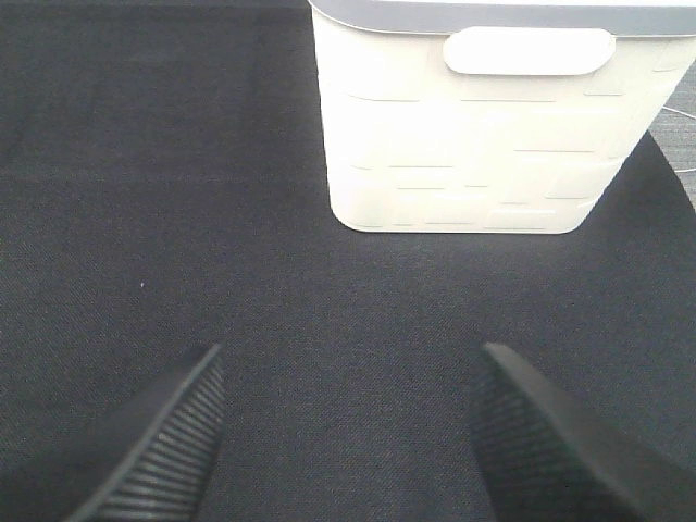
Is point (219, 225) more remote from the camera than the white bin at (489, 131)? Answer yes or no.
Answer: yes
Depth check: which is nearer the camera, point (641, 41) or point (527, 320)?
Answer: point (641, 41)
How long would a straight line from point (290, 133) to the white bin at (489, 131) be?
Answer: 226 millimeters
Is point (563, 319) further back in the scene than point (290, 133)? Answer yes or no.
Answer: no
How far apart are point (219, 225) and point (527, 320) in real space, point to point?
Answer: 254 millimeters
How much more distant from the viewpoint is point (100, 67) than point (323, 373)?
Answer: 208 millimeters
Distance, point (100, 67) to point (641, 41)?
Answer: 511 millimeters
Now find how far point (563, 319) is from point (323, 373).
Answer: 181 millimeters
